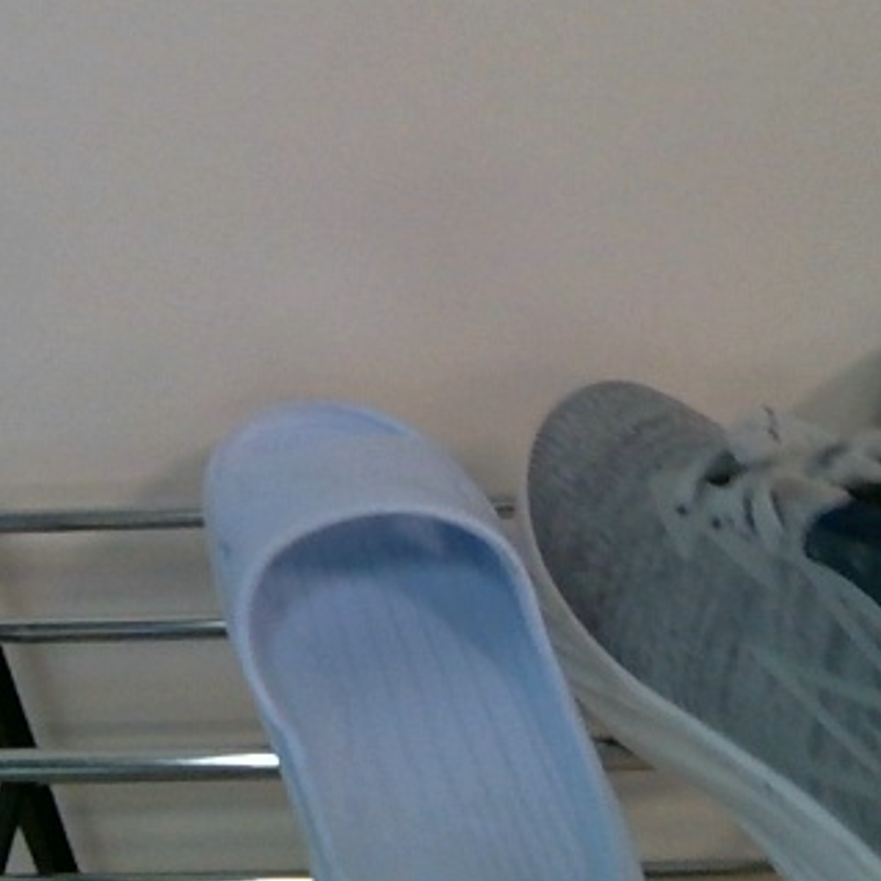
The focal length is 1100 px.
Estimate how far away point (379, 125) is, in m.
0.39
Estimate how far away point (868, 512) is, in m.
0.26
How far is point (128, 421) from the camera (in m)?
0.46
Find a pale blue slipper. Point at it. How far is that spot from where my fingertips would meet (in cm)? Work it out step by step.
Where the fingertips would meet: pixel (440, 627), depth ≈ 10.0 cm
Pale blue slipper: pixel (473, 852), depth ≈ 28.2 cm
Forward = object depth - fingertip depth = 28.2 - 10.0 = 18.2 cm
Right of the fingertips ≈ 2.3 cm
Down from the fingertips ≈ 9.9 cm
Distance = √(forward² + right² + down²) = √(18.2² + 2.3² + 9.9²) = 20.8 cm
